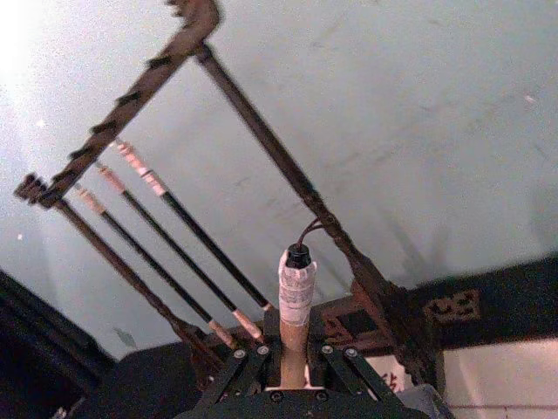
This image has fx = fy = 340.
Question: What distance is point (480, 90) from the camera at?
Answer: I'd say 272 mm.

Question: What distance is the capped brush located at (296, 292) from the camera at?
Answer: I'd say 127 mm.

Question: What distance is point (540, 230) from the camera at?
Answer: I'd say 321 mm.

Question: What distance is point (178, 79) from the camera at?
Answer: I'd say 363 mm.

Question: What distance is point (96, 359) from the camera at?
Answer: I'd say 908 mm.

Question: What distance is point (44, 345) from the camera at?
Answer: I'd say 855 mm.

